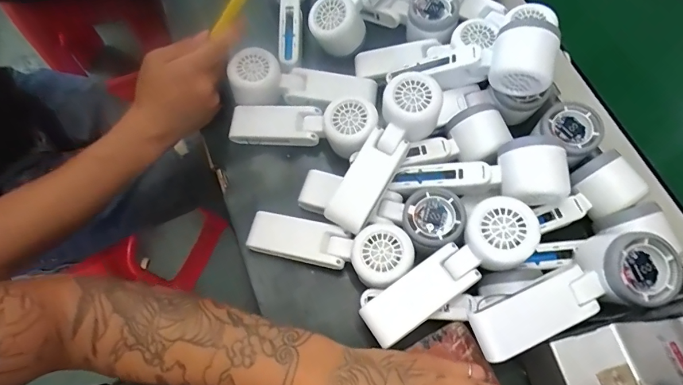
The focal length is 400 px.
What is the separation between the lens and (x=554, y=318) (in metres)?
0.316

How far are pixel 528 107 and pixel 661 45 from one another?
0.313 m

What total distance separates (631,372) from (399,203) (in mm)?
226

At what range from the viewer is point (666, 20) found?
55.7 centimetres

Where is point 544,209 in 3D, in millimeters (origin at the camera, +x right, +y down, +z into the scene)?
(195, 16, 387)

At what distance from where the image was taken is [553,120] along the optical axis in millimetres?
412

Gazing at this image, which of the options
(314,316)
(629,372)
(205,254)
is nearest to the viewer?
(629,372)

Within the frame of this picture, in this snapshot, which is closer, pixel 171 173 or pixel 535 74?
pixel 535 74

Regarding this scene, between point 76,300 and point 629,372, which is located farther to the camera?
point 76,300

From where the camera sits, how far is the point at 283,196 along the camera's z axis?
434mm

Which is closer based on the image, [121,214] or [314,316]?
[314,316]

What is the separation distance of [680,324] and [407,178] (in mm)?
232

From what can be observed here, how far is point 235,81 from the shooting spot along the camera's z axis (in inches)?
17.13

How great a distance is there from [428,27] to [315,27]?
132mm

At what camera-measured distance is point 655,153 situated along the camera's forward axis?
0.608 meters

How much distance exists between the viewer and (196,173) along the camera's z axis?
60.6cm

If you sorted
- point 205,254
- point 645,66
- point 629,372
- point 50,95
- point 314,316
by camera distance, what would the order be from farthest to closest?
1. point 205,254
2. point 50,95
3. point 645,66
4. point 314,316
5. point 629,372

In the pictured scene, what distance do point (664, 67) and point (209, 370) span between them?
70.3 centimetres

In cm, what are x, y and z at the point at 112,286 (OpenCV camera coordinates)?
(-19.5, 8.0, 34.2)

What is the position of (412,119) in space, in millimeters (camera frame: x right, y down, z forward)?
(68, -70, 385)

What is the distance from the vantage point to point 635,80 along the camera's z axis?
0.596 metres

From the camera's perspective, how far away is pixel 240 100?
454 mm

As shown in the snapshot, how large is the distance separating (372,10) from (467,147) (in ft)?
0.688
